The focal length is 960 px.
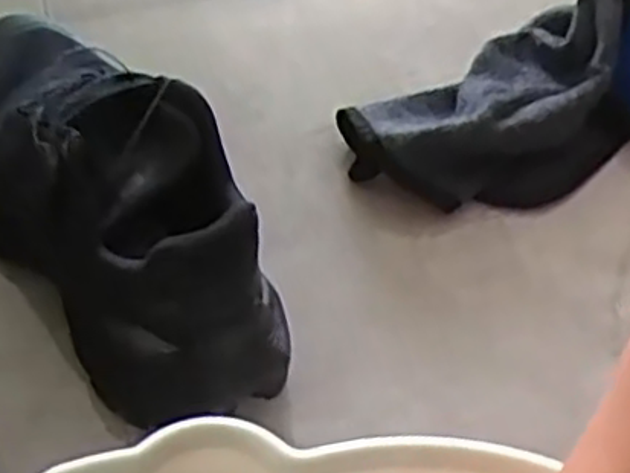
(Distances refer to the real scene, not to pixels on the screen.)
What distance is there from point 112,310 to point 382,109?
218 millimetres

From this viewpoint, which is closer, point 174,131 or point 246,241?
point 246,241

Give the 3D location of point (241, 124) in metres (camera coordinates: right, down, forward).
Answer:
(-0.043, -0.065, 0.557)

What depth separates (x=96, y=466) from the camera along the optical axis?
0.30 metres

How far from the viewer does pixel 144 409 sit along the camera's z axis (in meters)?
0.42

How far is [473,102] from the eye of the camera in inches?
21.15

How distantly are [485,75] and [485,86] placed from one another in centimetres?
1.2

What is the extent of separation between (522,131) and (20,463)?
31.1 cm

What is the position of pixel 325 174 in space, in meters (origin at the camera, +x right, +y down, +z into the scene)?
(0.006, -0.034, 0.538)

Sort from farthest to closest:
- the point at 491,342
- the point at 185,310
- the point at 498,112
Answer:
the point at 498,112 → the point at 491,342 → the point at 185,310

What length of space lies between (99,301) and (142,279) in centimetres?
3.2

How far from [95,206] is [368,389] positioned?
154mm

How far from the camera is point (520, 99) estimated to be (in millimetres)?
543

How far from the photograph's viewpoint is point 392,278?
1.631 ft

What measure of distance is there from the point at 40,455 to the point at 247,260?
13.7 centimetres

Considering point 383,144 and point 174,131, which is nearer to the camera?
point 174,131

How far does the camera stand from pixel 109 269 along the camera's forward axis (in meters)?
0.39

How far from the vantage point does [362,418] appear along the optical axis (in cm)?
44.5

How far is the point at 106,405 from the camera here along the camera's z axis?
1.440 feet

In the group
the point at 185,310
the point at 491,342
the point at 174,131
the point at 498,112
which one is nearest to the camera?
the point at 185,310

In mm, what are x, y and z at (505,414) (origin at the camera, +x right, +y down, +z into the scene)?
(90, 84, 452)

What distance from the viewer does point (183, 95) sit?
16.77 inches
